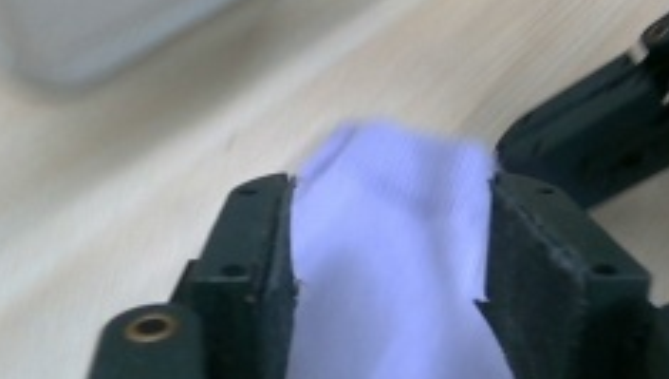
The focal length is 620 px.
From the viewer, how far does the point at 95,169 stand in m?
0.160

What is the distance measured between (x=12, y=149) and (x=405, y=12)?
12.9cm

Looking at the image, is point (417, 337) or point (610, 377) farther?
point (417, 337)

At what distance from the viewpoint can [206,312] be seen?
70 mm

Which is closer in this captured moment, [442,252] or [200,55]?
[442,252]

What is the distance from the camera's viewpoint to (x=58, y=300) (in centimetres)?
14.1

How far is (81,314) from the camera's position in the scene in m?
0.141

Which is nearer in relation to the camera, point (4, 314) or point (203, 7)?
point (4, 314)

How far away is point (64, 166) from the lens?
15.9 cm

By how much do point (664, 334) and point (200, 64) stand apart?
15.0 centimetres

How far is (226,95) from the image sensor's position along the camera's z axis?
0.179 m

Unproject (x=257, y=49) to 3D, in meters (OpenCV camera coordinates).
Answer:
(-0.024, -0.043, 0.190)

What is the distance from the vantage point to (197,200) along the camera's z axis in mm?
160

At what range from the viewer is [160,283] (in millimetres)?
147

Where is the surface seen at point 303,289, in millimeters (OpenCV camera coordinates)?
(-6, 20, 128)

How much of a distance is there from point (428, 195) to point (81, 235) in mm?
85

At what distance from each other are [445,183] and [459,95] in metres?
0.048

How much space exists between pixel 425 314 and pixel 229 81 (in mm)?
96

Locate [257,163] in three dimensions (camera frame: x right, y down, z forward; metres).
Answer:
(-0.021, -0.007, 0.169)

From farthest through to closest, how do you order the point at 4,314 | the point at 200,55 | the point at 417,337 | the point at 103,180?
the point at 200,55
the point at 103,180
the point at 4,314
the point at 417,337

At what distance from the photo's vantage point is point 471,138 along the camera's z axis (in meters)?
0.187

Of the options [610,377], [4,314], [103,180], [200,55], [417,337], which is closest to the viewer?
[610,377]
